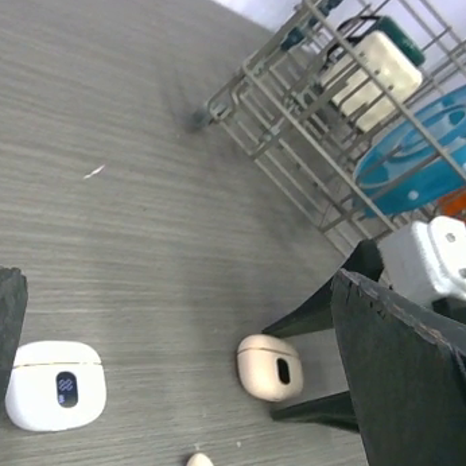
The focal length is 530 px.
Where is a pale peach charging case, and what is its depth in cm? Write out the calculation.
Location: (267, 360)
Edges: (270, 336), (270, 400)
Apparent span = 400 - 336 = 64 px
Physical span: about 4.4 cm
Depth = focal length * physical span / apparent span = 530 * 4.4 / 64 = 36.4 cm
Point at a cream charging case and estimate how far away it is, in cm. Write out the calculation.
Location: (55, 393)
Edges: (55, 341), (55, 430)
Apparent span = 430 - 341 = 89 px
Physical span: about 4.4 cm
Depth = focal length * physical span / apparent span = 530 * 4.4 / 89 = 26.2 cm
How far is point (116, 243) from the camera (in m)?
0.367
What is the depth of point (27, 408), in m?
0.253
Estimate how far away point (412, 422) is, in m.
0.098
